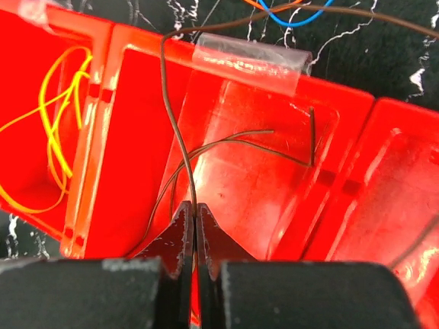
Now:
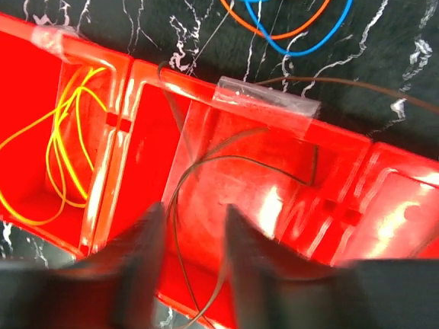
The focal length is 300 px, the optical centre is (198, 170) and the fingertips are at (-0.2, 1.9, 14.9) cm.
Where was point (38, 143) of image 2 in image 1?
[38, 132]
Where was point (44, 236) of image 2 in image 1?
[41, 226]
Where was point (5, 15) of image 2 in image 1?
out of view
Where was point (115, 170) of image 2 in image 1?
[97, 146]
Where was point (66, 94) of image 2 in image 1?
[65, 80]
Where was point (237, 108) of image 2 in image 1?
[219, 68]
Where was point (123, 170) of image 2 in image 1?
[105, 144]
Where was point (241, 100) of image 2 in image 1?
[222, 57]
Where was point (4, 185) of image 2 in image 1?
[1, 172]
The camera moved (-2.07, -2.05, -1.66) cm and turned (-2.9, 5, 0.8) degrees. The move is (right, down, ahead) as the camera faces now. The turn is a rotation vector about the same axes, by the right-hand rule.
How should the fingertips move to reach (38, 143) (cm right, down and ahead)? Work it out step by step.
In image 1: (38, 132)
Lens distortion: small
With the camera's turn undone = (38, 132) rotated by (2.9, -5, -0.8) degrees = (1, 117)
Parallax in x = 1 - 38 = -37 px
Pixels from centre = 1 - 198 = -197 px
Depth = (focal length × move right - pixels from centre × move ahead) / parallax = (300 × (-2.07) - (-197) × (-1.66)) / (-37) = (-621 - 327.02) / (-37) = -948.02 / (-37) = 25.6 cm
Right of the camera ≈ -13.8 cm
Down from the camera ≈ -2.4 cm
From the fingertips = (right, down, depth) - fingertips = (-13.8, -2.4, 25.6) - (-0.2, 1.9, 14.9) = (-13.6, -4.3, 10.7) cm
Between the fingers? no
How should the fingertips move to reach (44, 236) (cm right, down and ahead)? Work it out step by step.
In image 1: (41, 226)
Lens distortion: small
With the camera's turn undone = (41, 226) rotated by (2.9, -5, -0.8) degrees = (8, 215)
Parallax in x = 8 - 44 = -36 px
Pixels from centre = 8 - 198 = -190 px
Depth = (focal length × move right - pixels from centre × move ahead) / parallax = (300 × (-2.07) - (-190) × (-1.66)) / (-36) = (-621 - 315.4) / (-36) = -936.4 / (-36) = 26.0 cm
Right of the camera ≈ -13.5 cm
Down from the camera ≈ 5.8 cm
From the fingertips = (right, down, depth) - fingertips = (-13.5, 5.8, 26.0) - (-0.2, 1.9, 14.9) = (-13.3, 3.9, 11.1) cm
Between the fingers? no
